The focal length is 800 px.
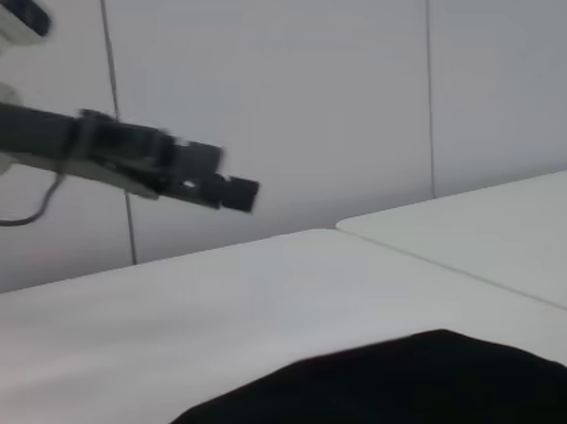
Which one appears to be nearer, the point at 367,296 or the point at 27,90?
the point at 367,296

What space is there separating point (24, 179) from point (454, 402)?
51.7cm

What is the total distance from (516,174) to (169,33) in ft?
1.685

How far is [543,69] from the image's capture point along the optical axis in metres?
1.058

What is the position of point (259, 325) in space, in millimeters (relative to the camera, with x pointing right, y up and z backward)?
(-18, -87, -620)

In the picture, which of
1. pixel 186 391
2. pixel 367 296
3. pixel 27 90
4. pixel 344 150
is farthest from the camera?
pixel 344 150

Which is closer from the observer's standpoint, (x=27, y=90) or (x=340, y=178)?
(x=27, y=90)

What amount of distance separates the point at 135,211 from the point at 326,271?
238 millimetres

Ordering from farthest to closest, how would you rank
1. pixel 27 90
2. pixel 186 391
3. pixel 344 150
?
pixel 344 150
pixel 27 90
pixel 186 391

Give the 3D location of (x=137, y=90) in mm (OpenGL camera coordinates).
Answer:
(-151, 128, -841)

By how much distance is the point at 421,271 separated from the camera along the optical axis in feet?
2.350

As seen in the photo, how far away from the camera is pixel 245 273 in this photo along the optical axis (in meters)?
0.757

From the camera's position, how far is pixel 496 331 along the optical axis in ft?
1.861

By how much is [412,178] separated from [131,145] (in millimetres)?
563

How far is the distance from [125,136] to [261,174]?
417 millimetres

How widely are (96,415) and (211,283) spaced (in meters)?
0.245

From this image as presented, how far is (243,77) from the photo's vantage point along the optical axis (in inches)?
34.89

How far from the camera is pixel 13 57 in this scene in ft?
2.581

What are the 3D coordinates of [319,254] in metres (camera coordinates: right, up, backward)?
(0.036, -0.043, -0.796)

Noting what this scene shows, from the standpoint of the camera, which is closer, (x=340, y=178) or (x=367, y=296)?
(x=367, y=296)

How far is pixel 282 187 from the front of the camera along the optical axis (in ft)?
3.055

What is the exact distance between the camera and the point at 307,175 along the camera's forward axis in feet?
3.089

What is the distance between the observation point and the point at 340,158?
0.957 metres
